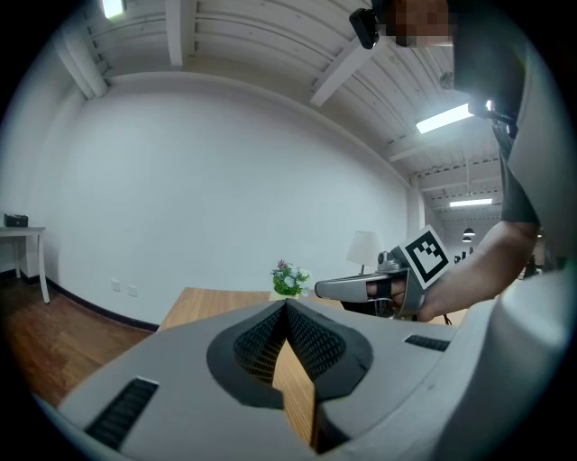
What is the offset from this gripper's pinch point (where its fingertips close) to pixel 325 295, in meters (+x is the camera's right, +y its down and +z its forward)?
(0.045, 0.043, 0.065)

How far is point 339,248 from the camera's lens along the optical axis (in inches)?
56.20

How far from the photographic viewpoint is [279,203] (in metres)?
1.153

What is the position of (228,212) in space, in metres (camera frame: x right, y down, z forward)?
(-0.463, -0.117, 1.001)

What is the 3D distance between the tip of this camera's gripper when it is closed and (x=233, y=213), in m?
1.017

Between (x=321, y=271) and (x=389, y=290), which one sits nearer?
(x=389, y=290)

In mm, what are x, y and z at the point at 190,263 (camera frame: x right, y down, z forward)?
(-745, 279, 892)

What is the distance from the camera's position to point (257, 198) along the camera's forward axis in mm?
1083

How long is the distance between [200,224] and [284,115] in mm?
1300

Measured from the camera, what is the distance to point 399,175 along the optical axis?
1928 millimetres

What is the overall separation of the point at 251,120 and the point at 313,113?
679 mm

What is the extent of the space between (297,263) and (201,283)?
831 millimetres

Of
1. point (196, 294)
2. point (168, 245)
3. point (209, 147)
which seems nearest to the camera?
point (196, 294)

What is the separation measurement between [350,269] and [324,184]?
103.9 centimetres

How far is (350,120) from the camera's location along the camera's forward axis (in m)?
1.385

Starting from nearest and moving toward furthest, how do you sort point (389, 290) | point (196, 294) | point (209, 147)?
point (389, 290) < point (196, 294) < point (209, 147)

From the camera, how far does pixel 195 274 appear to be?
907mm

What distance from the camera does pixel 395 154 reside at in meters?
1.606

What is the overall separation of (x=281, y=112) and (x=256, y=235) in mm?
1247

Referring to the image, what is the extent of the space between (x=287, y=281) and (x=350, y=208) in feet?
4.434

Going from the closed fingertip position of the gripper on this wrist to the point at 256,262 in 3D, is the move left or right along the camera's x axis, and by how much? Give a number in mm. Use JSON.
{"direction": "left", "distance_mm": 270}

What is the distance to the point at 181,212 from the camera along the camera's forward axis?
34.02 inches

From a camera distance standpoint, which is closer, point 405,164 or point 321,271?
point 321,271

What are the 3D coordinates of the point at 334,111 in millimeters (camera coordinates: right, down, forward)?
(542, -1376, 1276)

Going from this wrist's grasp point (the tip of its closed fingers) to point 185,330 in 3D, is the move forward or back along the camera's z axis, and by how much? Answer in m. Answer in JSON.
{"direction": "back", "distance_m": 0.050}

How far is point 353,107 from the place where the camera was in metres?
1.268

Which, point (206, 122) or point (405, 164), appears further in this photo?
point (405, 164)
